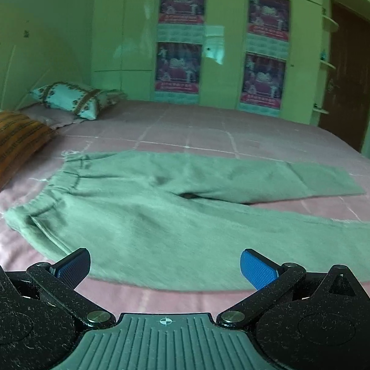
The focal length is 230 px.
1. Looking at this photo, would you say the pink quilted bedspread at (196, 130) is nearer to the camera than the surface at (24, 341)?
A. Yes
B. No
B
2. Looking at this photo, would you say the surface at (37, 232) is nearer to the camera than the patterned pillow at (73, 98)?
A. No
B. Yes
B
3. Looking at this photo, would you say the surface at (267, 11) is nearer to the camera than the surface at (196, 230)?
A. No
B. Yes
A
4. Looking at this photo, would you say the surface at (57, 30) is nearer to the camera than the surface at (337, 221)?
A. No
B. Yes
A
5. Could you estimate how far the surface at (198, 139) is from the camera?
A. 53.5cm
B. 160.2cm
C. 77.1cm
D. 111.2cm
C
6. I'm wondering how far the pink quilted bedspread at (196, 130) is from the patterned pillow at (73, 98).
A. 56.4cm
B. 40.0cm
A
